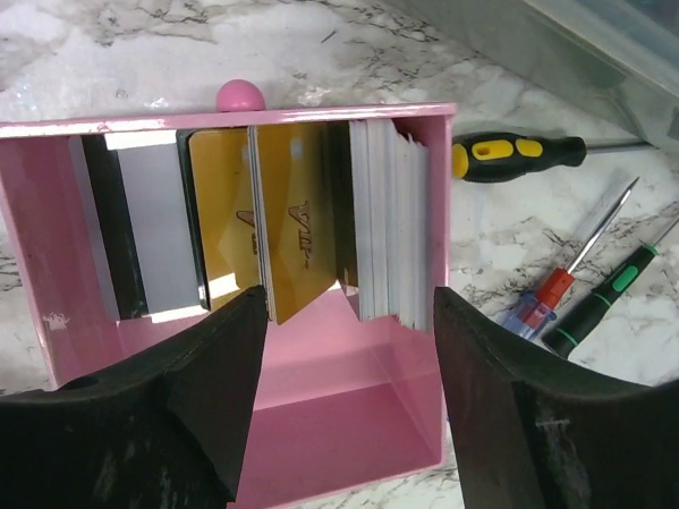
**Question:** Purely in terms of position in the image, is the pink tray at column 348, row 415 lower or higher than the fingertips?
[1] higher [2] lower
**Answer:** 2

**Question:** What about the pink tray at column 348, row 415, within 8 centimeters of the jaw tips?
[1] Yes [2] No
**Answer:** 2

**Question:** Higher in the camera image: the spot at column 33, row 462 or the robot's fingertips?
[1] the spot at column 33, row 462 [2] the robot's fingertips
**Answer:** 2

